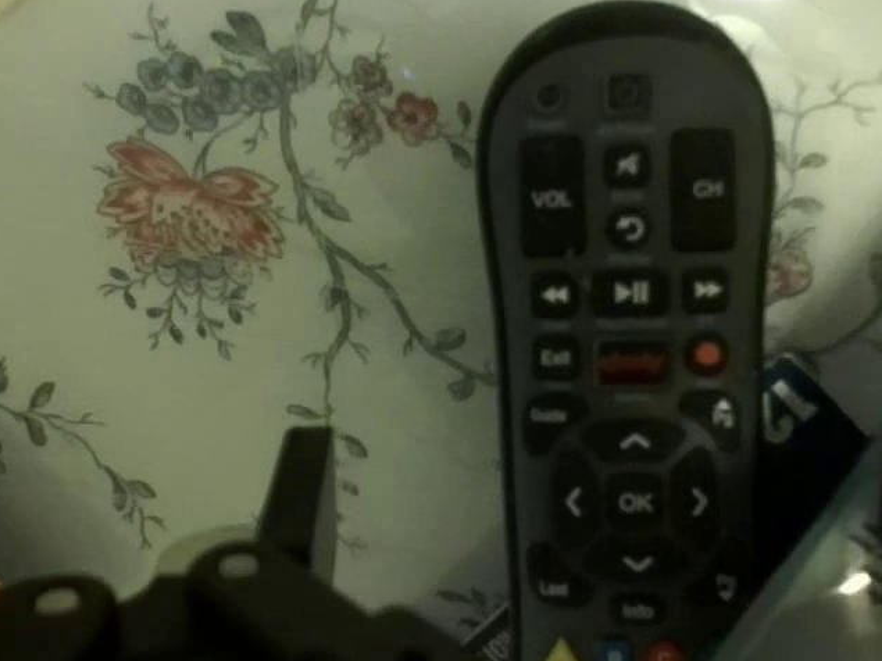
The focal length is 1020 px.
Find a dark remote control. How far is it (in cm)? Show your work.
Position in the image: (628, 122)
Endpoints: (497, 350), (760, 329)
Apparent span = √((760 - 497)² + (350 - 329)²) = 264 px
Physical span ≈ 4.7 cm
Depth = focal length · physical span / apparent span = 1020 · 4.7 / 264 = 18.2 cm
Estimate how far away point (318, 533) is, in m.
0.134
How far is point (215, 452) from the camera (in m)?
0.223
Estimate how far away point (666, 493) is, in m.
0.191
